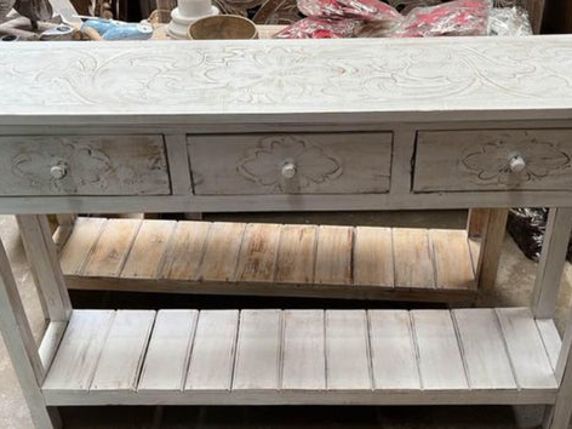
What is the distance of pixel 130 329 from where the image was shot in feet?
5.59

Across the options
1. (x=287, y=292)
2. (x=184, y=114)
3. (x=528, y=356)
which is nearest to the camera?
(x=184, y=114)

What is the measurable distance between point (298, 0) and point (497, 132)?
1202 millimetres

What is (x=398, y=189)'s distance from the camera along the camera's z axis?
1.20 meters

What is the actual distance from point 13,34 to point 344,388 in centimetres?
153

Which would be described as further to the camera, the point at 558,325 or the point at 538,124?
the point at 558,325

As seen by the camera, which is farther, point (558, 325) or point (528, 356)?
point (558, 325)

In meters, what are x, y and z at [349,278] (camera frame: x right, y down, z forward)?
(0.17, 0.17, 1.84)

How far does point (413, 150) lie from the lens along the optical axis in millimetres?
1147

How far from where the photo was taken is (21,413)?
1715 millimetres

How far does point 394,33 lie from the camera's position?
6.71 feet

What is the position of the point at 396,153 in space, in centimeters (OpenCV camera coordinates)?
(19, -10, 115)

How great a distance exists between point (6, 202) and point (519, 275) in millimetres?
1533

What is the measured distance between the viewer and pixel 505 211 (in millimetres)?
1676

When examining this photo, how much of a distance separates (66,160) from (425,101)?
604mm

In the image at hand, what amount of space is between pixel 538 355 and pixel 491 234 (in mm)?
342

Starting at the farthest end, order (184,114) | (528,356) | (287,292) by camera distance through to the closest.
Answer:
(287,292)
(528,356)
(184,114)

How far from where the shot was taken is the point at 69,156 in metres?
1.16

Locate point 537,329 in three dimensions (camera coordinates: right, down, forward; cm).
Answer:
(61, 28, 166)

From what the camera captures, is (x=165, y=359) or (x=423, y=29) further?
(x=423, y=29)

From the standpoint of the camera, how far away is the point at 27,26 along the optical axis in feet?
7.42

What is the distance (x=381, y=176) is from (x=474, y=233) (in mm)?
905

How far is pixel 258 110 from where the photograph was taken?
1100 millimetres
